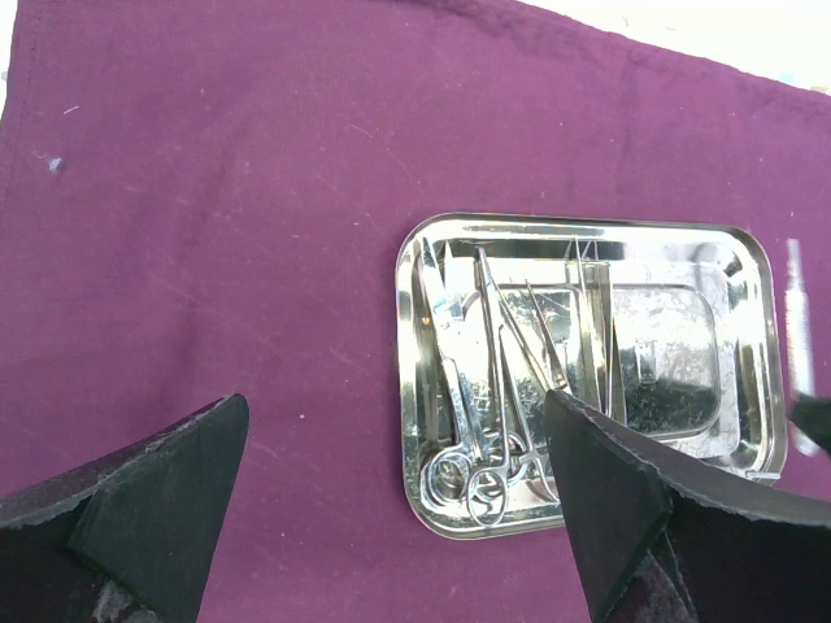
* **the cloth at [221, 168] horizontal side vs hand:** Left
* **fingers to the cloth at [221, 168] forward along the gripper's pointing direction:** 13.5 cm
